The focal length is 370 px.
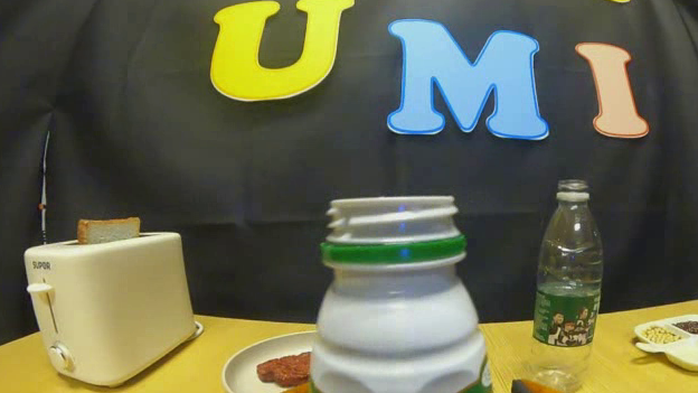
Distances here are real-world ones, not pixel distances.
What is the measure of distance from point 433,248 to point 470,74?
74.2cm

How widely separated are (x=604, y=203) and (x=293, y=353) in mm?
734

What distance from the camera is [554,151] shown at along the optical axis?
699 millimetres

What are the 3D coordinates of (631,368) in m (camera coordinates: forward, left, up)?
(0.256, -0.289, -0.201)

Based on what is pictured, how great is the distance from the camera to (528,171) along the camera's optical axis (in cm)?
69.7

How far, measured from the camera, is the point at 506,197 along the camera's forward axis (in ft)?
2.278

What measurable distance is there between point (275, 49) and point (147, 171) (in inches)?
15.52

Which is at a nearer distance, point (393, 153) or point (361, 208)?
point (361, 208)

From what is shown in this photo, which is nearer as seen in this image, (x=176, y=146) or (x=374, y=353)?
(x=374, y=353)

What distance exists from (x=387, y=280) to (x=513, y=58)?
32.28 inches

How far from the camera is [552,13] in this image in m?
0.732

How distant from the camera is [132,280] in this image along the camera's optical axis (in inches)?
13.02

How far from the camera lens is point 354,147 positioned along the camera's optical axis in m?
0.709

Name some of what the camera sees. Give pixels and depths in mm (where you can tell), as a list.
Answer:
- cream toaster (111, 306)
- divided snack dish (697, 342): 245 mm
- clear water bottle (567, 288)
- white plate (246, 372): 307 mm

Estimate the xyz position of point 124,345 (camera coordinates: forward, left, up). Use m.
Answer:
(0.290, 0.237, -0.154)

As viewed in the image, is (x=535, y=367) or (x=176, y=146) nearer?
(x=535, y=367)

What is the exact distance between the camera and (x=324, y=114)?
717 mm

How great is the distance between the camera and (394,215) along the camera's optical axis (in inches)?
3.74
